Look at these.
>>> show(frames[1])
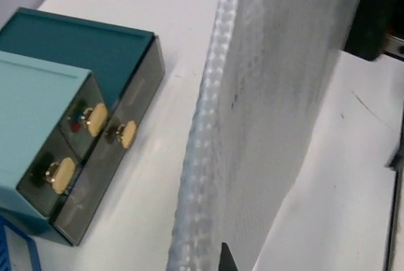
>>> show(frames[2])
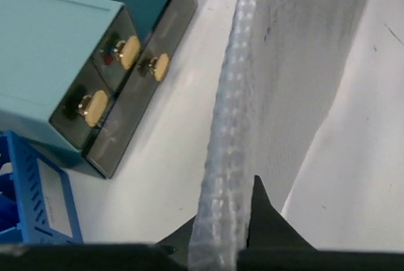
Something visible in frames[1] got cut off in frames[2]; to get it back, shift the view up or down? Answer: up
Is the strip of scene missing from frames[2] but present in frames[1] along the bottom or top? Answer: top
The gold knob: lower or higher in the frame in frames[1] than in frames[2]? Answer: lower
